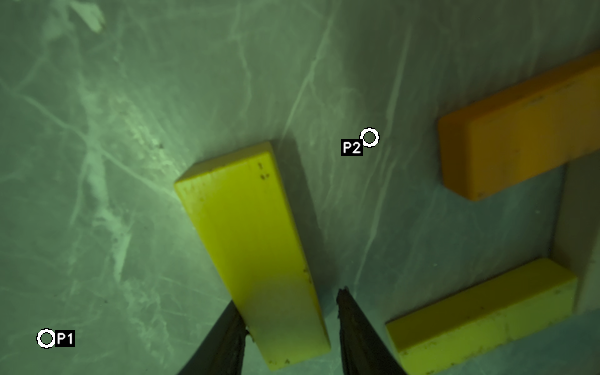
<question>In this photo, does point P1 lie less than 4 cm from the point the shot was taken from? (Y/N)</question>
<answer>N.</answer>
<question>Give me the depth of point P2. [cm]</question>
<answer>7.6 cm.</answer>
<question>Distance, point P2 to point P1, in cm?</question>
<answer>15.6 cm.</answer>
